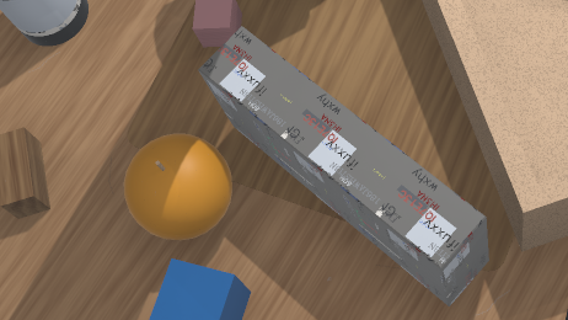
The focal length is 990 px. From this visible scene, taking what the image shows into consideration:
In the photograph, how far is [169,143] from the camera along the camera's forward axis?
618 mm

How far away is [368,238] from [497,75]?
14.0 cm

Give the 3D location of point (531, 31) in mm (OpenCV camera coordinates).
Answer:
(167, -87, 656)

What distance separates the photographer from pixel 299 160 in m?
0.587

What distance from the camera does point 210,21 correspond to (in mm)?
683

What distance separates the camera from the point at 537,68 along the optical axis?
2.116ft

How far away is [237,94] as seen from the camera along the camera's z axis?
0.589m

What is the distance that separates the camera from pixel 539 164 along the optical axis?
0.620 metres

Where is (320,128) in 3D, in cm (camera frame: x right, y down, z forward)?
(2.1, -1.8, 56.9)

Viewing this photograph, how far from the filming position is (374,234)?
23.45 inches

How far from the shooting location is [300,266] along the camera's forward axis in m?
0.632
